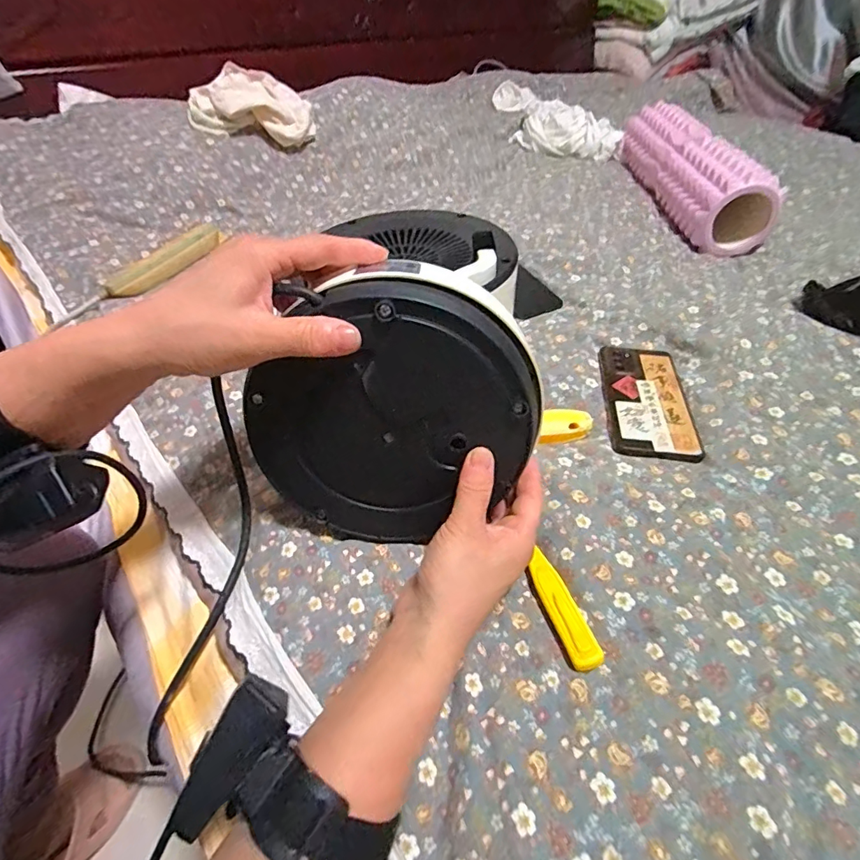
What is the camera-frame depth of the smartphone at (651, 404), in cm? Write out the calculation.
Edges: (651, 350), (651, 457)
Real span across the line of sight ≈ 10.7 cm
Span in the image = 457 - 350 = 107 px
Focal length ≈ 480 px
Depth = focal length · real span / span in the image = 480 · 10.7 / 107 = 48.0 cm
